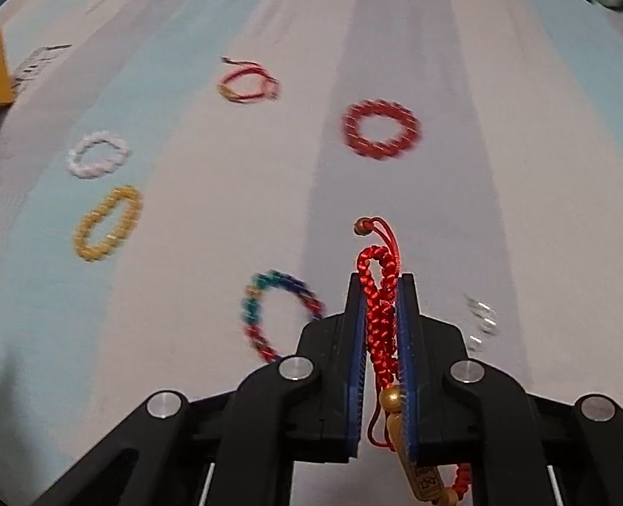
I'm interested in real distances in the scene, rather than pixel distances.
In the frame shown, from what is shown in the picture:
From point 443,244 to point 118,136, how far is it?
338 mm

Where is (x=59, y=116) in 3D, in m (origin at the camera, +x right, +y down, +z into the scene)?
(-0.325, -0.152, 0.442)

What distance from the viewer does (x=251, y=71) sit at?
441 mm

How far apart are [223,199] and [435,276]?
17.7 centimetres

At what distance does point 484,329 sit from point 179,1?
0.670 meters

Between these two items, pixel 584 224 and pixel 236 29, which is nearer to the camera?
pixel 584 224

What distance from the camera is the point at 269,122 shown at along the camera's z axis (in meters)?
0.387

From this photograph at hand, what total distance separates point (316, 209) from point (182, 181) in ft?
0.410

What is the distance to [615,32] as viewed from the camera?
464mm

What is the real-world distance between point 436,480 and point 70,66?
669 mm

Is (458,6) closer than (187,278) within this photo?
No

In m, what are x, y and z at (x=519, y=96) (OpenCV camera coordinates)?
(0.215, -0.161, 0.381)

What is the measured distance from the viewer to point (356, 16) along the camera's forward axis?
508 mm

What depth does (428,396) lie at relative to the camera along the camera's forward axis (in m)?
0.071

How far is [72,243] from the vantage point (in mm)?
332

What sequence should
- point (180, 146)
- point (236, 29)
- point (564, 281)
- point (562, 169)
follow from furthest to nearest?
point (236, 29), point (180, 146), point (562, 169), point (564, 281)

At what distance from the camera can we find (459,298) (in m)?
0.272

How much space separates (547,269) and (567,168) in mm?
114

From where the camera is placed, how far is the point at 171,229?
330 millimetres

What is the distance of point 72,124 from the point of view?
1.402 feet

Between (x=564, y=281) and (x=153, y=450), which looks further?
(x=564, y=281)

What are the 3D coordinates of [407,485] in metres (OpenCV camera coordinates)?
(0.048, 0.138, 0.215)

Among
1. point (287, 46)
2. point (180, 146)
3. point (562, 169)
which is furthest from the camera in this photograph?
point (287, 46)
